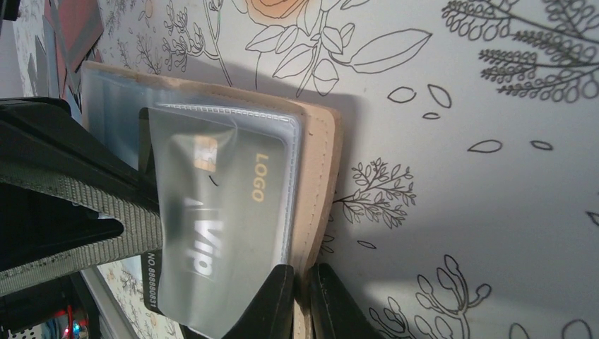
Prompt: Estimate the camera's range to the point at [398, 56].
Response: About 2.8 inches from the camera.

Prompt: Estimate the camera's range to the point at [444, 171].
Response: About 2.6 inches from the camera.

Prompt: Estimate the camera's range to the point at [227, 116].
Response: About 3.8 inches from the camera.

